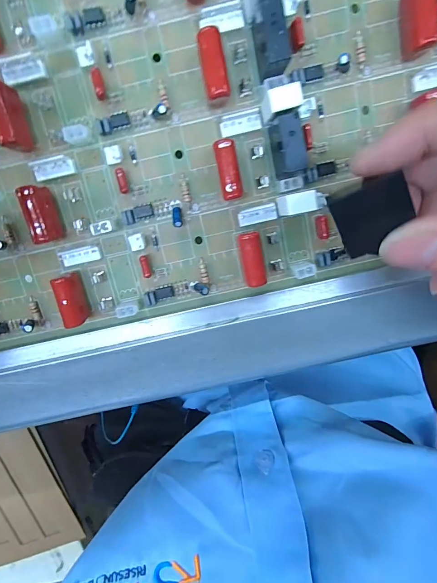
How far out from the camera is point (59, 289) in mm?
164

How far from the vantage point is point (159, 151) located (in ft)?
0.550

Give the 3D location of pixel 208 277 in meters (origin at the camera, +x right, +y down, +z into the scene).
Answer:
(-0.005, -0.008, 0.181)

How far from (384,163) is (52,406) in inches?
7.77

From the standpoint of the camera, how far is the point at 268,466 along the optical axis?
19.5 cm

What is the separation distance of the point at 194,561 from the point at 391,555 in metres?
0.093

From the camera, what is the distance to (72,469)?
0.485 meters

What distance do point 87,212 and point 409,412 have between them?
1.035 ft

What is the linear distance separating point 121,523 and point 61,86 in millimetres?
228

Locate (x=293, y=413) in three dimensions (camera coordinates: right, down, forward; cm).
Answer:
(5.1, 8.3, 22.9)

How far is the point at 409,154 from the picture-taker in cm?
10.5

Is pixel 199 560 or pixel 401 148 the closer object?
pixel 401 148

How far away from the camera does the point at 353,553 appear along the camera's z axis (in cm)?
15.1

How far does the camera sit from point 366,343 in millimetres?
181

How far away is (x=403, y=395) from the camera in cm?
30.9

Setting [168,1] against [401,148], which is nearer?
[401,148]

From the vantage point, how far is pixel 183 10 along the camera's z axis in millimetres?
155

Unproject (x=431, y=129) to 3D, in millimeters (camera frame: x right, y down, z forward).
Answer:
(62, -47, 99)

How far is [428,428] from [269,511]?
0.229 metres

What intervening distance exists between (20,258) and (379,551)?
225 mm

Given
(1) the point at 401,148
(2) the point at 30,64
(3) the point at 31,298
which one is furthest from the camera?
(3) the point at 31,298

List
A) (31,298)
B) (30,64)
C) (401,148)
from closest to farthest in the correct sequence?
(401,148), (30,64), (31,298)

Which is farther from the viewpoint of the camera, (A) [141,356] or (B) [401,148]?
(A) [141,356]
